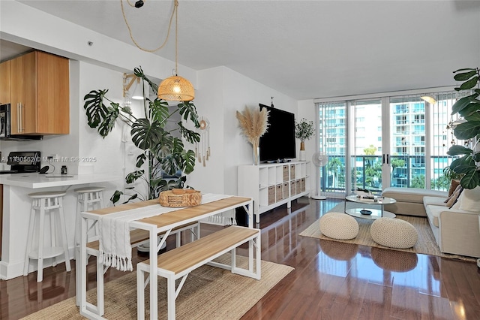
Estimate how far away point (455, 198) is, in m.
3.730
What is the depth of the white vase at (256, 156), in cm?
496.9
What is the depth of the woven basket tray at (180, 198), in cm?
227.0
